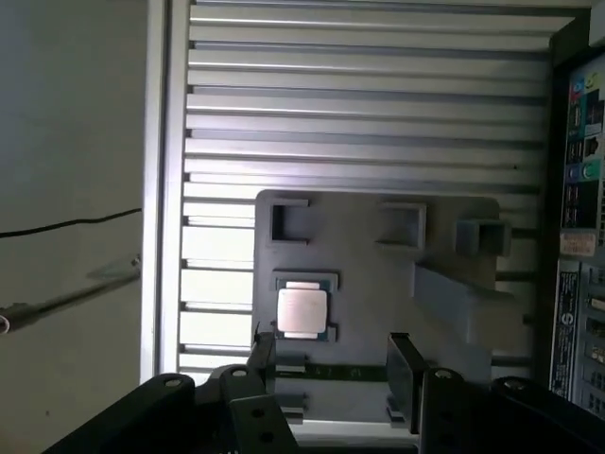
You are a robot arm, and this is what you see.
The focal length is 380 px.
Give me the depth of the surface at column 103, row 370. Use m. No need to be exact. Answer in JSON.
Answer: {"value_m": 1.21}
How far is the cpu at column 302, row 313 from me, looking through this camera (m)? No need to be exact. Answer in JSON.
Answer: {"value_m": 0.32}
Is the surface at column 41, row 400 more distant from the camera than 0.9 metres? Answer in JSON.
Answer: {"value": true}
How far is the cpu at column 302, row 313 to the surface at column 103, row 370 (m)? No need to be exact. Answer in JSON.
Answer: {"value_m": 1.17}
